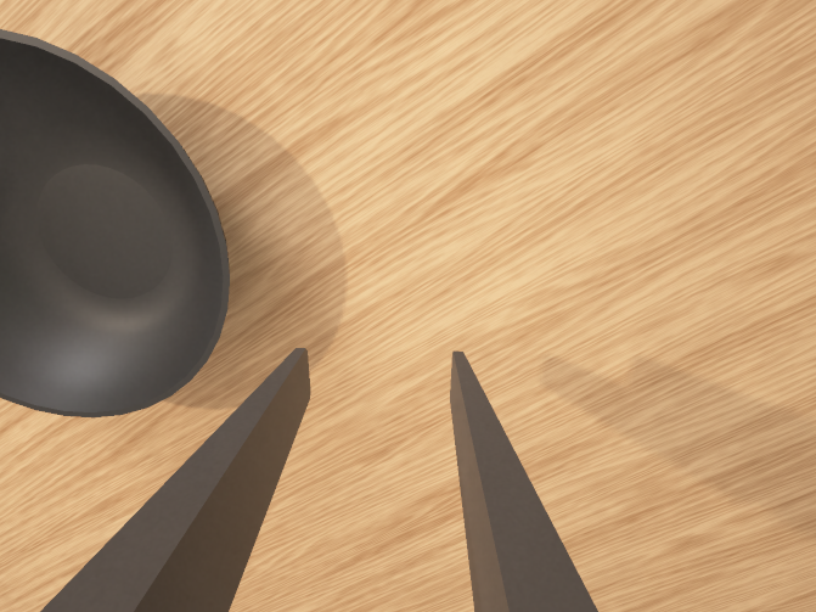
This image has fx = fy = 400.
[request] How far in front of the tool tip does the bowl located at <85, 239> sit along the tool axis, ignoring sideways offset?
[reply] 9.7 cm.
[request] What's the left-right separation from the fingertips to the bowl located at <85, 239>?
[reply] 16.3 cm to the left.
[request] How far past the fingertips, in the pointing direction, is the spot at pixel <403, 520>?
[reply] 9.6 cm.
[request] can u tell if the spot at pixel <364, 22> is left or right of gripper
[reply] Left.
